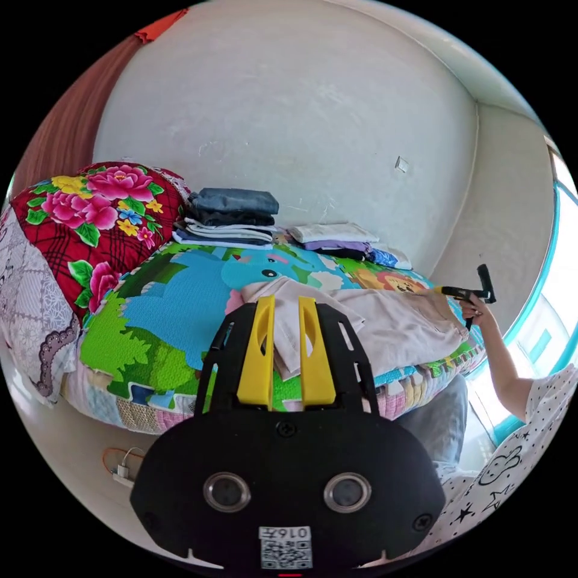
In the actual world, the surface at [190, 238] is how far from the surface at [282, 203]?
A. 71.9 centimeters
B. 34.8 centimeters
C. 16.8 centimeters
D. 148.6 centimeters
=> A.
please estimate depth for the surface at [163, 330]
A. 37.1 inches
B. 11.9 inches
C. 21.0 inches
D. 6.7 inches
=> B.
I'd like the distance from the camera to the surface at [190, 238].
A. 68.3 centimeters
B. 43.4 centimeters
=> A.
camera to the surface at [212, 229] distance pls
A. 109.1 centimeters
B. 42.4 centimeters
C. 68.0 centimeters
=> C.
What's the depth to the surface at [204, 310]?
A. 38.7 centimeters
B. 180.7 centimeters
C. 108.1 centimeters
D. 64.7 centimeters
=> A.
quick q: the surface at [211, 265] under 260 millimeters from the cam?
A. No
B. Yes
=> A.
